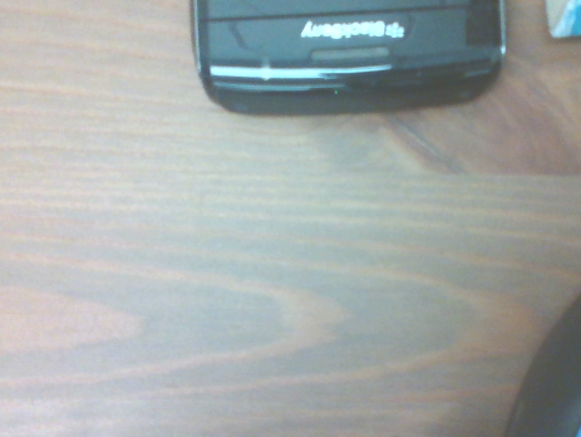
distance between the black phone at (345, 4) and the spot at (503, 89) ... 1.5 in
